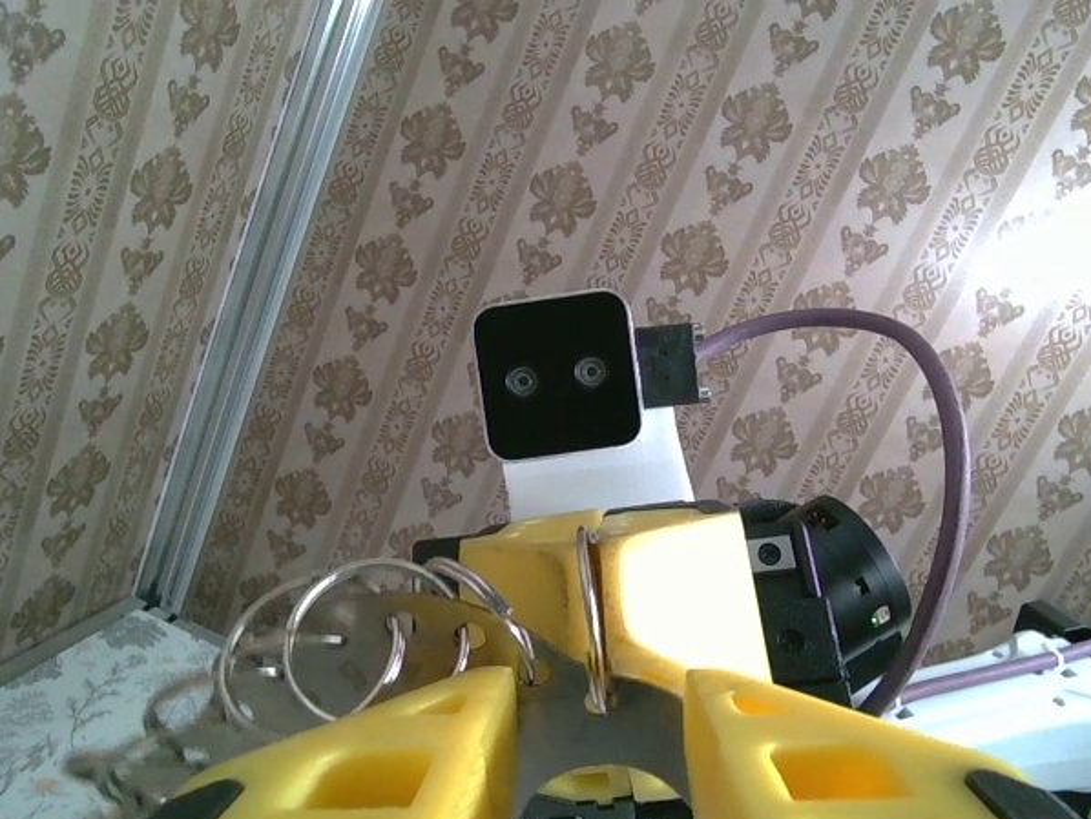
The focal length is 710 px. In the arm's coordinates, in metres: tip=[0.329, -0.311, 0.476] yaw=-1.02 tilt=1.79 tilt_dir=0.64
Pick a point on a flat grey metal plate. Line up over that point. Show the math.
Flat grey metal plate: pixel (550, 701)
Spot straight below the gripper: (603, 698)
Offset right in the picture ≈ -0.006 m
Offset up in the picture ≈ 0.002 m
Picture right, in the arm's axes = (cos(yaw), sin(yaw)) = (cos(-1.02), sin(-1.02)) = (0.523, -0.852)
Picture up, in the arm's axes = (-sin(yaw), cos(yaw)) = (0.852, 0.523)
Move = offset right × picture right + offset up × picture up = -0.006 × (0.523, -0.852) + 0.002 × (0.852, 0.523) = (-0.001, 0.006) m
Goal = tip + move = (0.329, -0.311) + (-0.001, 0.006) = (0.328, -0.305) m
Length of the move = √((-0.001)² + 0.006²) = 0.006 m
Already lined up (within 0.02 m)? 0.006 < 0.02, so yes
